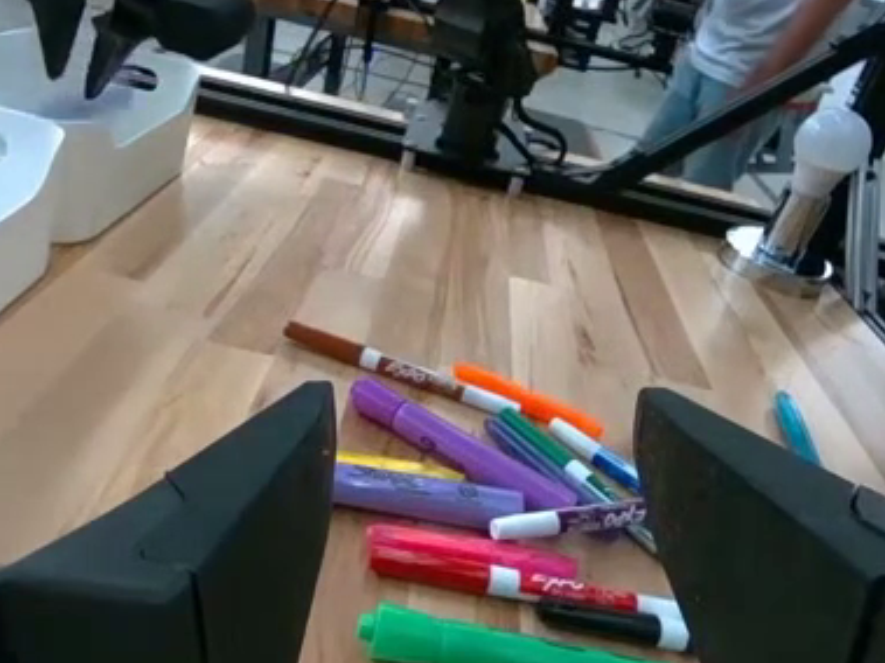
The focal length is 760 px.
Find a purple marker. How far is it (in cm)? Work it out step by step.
Location: (491, 470)
Opposite edges: (350, 389), (562, 508)
Size in the image = √((562 - 350)² + (508 - 389)²) = 243 px
Real size ≈ 11.6 cm
Distance from the camera = focal length × real size / size in the image = 760 × 11.6 / 243 = 36.3 cm
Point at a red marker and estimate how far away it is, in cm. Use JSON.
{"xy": [440, 570], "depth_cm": 28.8}
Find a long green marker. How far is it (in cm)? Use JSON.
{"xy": [580, 475], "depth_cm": 36.2}
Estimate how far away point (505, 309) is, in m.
0.52
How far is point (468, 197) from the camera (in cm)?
70.2
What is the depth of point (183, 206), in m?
0.55
